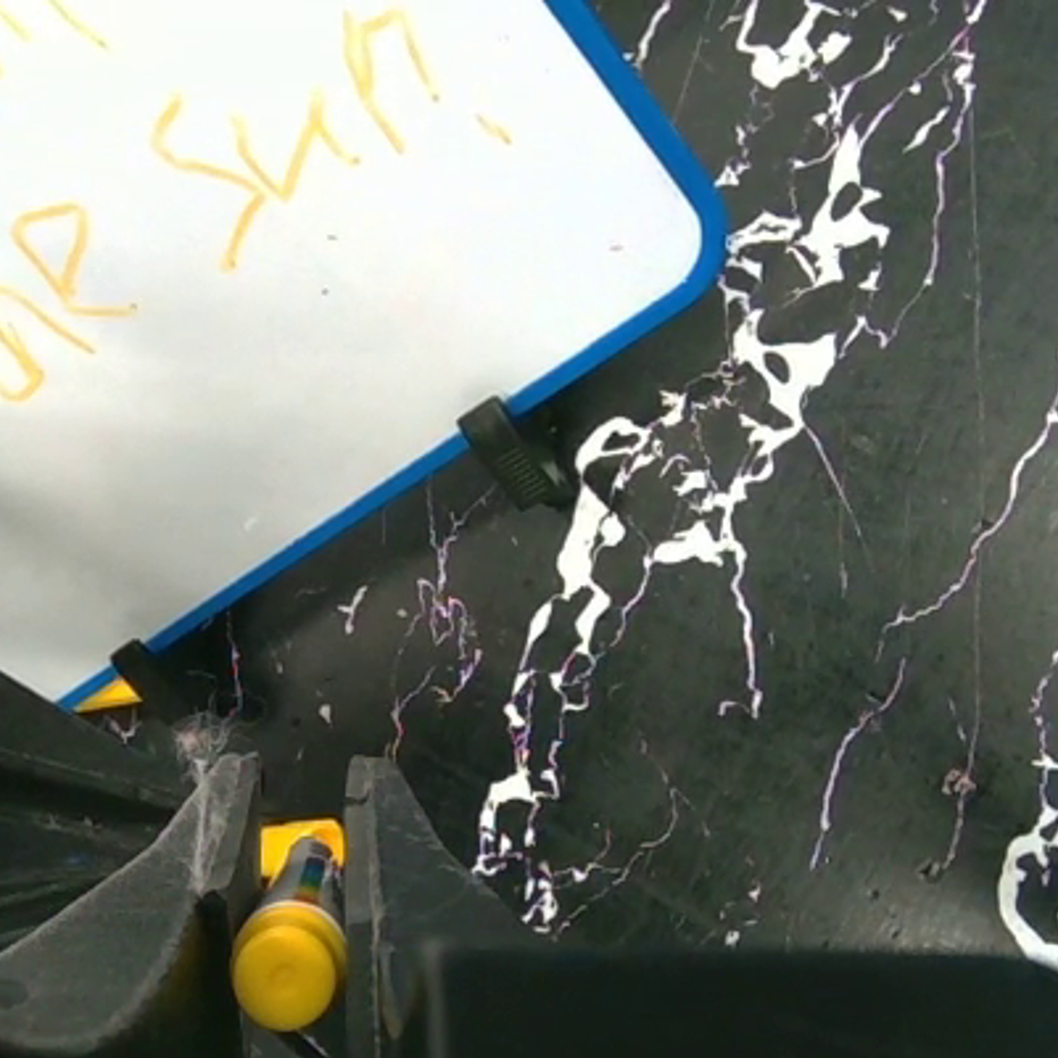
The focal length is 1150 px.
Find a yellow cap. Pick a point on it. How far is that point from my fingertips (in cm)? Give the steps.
Where the fingertips would meet: at (305, 780), depth ~ 14.9 cm
Yellow cap: at (291, 961), depth ~ 9.4 cm
Forward = object depth - fingertip depth = 9.4 - 14.9 = -5.5 cm
Right of the fingertips ~ 0.2 cm
Down from the fingertips ~ 0.8 cm
Distance = sqrt(forward**2 + right**2 + down**2) = sqrt((-5.5)**2 + 0.2**2 + 0.8**2) = 5.6 cm
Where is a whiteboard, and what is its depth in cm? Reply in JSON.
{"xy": [72, 278], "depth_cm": 29.9}
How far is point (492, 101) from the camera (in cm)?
25.4
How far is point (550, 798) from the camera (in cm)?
32.1
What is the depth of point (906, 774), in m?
0.264
